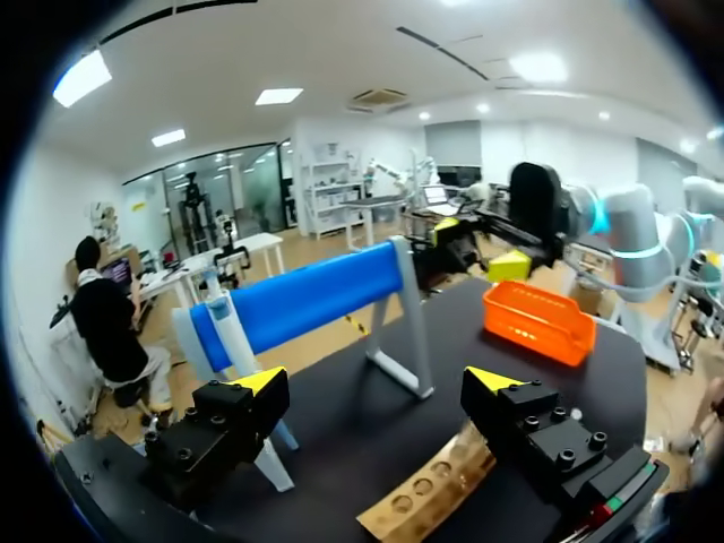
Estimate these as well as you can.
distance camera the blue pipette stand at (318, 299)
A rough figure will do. It's roughly 26 cm from the lens.
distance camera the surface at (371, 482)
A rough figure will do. It's roughly 25 cm from the lens.
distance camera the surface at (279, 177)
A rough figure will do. It's roughly 511 cm from the lens.
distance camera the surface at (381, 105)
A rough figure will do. It's roughly 370 cm from the lens.
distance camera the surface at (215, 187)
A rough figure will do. It's roughly 425 cm from the lens.
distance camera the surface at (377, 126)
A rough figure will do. It's roughly 471 cm from the lens.
